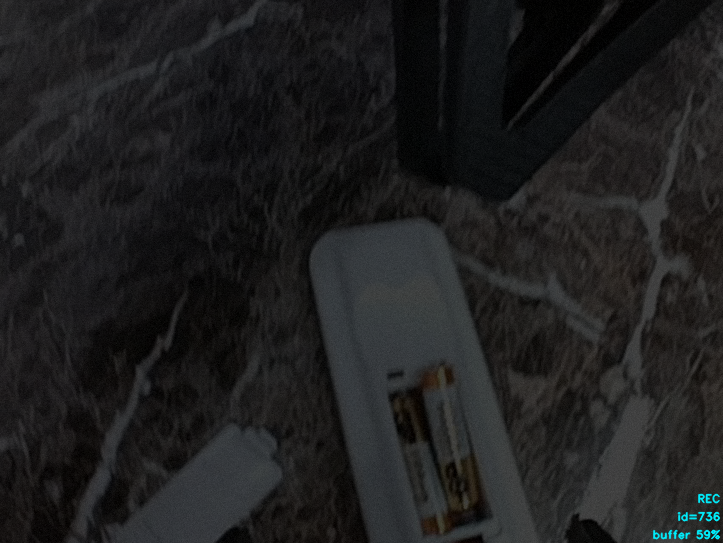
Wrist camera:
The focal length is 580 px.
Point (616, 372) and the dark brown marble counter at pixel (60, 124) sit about 256 millimetres from each other.
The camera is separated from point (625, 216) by 233 millimetres.
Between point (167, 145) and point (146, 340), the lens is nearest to point (146, 340).
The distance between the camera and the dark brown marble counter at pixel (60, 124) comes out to 235 millimetres.
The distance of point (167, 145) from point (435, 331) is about 137 millimetres.
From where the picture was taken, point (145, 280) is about 205 millimetres away.
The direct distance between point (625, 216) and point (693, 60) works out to 142 millimetres.
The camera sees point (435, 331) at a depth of 183 millimetres.
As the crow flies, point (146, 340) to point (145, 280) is 23 millimetres.
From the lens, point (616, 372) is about 200 millimetres away.
